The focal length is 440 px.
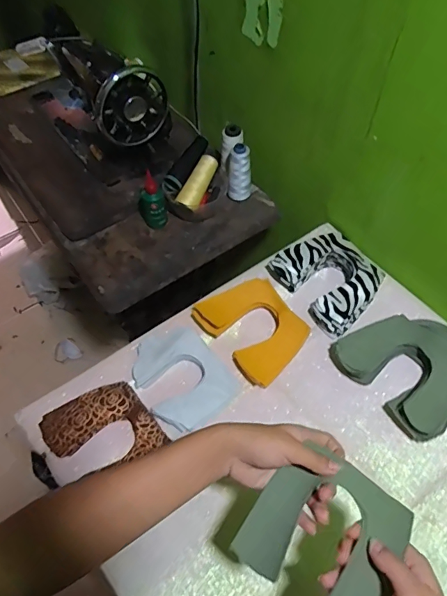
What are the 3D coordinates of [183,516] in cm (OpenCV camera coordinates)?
(-5.1, 27.7, 56.0)

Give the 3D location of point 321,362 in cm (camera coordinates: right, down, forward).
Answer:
(15.0, 9.9, 68.0)

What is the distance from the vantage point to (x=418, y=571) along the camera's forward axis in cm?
37.9

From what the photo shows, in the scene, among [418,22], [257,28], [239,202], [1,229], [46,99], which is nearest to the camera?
[418,22]

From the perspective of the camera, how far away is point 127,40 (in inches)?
46.87

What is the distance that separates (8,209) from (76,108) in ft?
3.753

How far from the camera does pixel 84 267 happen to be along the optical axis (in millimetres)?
815

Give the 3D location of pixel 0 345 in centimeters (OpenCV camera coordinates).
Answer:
(-78.6, 16.8, 155.8)

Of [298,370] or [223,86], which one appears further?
[223,86]

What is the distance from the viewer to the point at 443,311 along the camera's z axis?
681 mm

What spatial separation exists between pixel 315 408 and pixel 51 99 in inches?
37.26

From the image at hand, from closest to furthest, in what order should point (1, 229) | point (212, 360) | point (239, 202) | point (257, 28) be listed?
point (212, 360) → point (257, 28) → point (239, 202) → point (1, 229)

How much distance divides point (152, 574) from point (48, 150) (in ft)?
2.856

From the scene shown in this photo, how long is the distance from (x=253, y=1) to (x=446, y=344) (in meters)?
0.626

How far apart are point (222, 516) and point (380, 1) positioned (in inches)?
26.60

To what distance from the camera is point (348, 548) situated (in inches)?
15.49

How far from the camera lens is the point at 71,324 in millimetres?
1689

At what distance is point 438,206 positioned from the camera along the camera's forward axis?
0.616 m

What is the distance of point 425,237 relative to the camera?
2.142ft

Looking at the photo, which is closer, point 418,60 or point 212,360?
point 418,60

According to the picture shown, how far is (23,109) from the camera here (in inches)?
41.20

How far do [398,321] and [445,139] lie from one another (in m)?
0.266

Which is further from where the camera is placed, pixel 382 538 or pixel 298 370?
pixel 298 370
